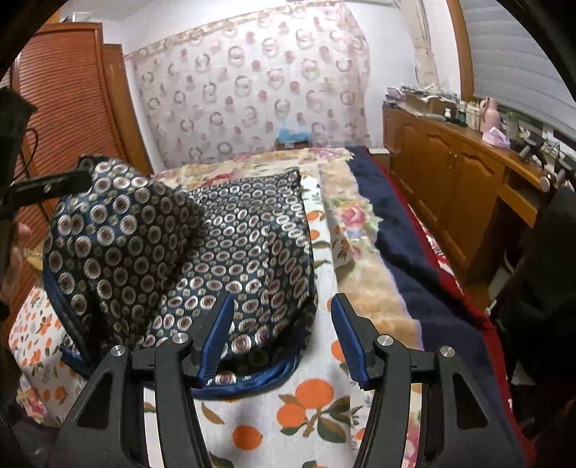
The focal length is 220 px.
range to the spot at pixel column 445, row 265 ... 0.52 m
range to the spot at pixel column 215, row 398 ... 0.13 m
range to the spot at pixel column 293, row 196 ... 0.30 m
range to the spot at pixel column 350, row 295 ... 0.49 m
range to the spot at pixel column 376, row 360 ... 0.07 m
range to the spot at pixel column 461, row 293 ... 0.37 m
